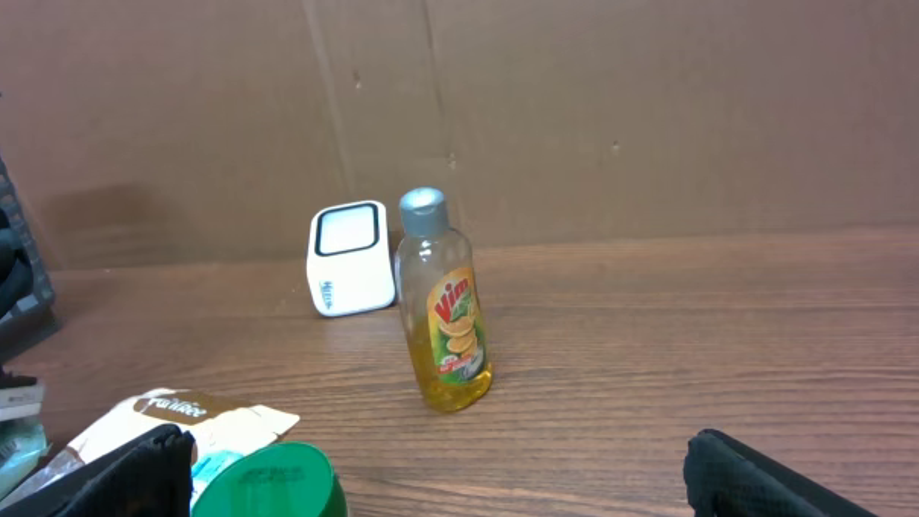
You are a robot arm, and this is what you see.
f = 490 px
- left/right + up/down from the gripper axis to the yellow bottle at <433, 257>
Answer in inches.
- left by 0.5 inches, then down by 2.3 inches
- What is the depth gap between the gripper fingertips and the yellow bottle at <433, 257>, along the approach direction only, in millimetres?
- approx. 232 millimetres
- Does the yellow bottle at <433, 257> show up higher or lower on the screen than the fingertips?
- higher
